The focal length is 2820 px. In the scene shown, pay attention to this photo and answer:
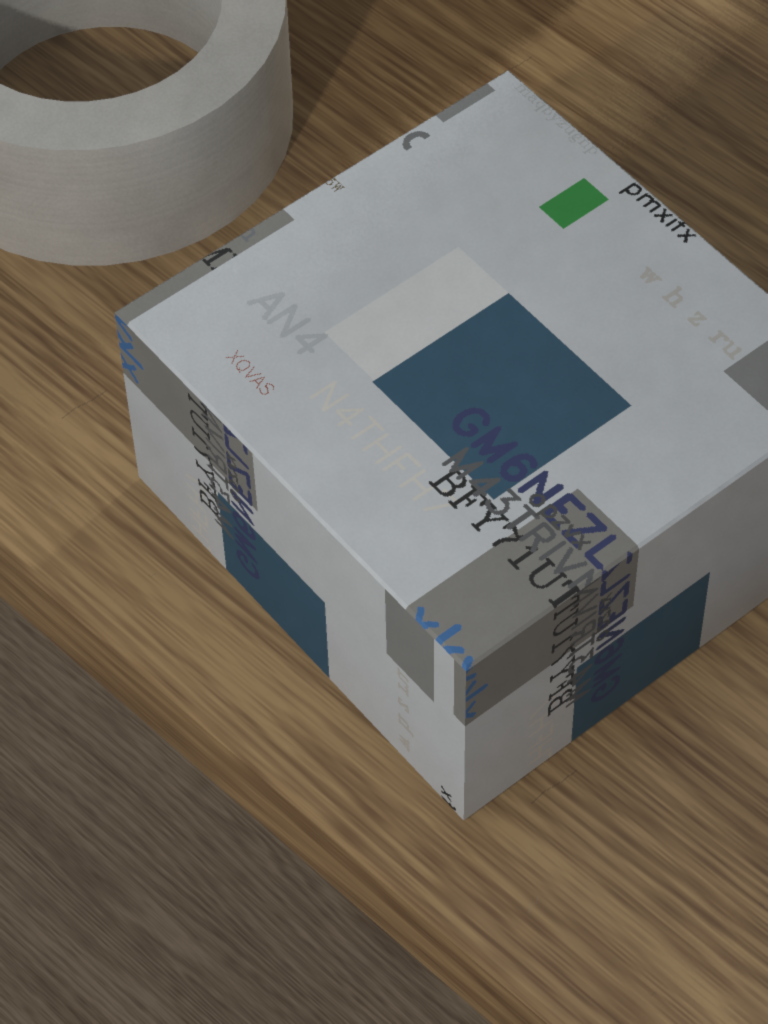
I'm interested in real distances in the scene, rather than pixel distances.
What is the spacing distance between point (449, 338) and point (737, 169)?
0.531 feet

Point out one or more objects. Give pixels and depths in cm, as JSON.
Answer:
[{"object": "box", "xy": [469, 433], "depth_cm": 67.4}]

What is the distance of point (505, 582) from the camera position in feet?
2.131

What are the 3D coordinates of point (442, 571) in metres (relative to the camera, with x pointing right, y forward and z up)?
(0.014, 0.651, -0.014)

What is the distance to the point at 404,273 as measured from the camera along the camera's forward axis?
0.703m

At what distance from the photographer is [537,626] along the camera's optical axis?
2.121ft

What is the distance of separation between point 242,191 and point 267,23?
0.049m

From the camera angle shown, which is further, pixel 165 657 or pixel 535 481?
pixel 165 657

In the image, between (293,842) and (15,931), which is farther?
(15,931)

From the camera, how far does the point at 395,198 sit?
0.717 metres

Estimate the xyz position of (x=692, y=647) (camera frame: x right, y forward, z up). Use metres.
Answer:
(0.078, 0.718, -0.034)

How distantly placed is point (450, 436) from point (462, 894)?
0.111 m

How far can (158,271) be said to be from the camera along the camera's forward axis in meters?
0.797

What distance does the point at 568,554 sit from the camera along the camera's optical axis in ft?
2.145

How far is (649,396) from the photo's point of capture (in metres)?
0.680

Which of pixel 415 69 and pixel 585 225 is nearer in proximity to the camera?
pixel 585 225

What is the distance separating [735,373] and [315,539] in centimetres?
11.0

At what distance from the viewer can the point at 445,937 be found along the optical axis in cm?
67.9
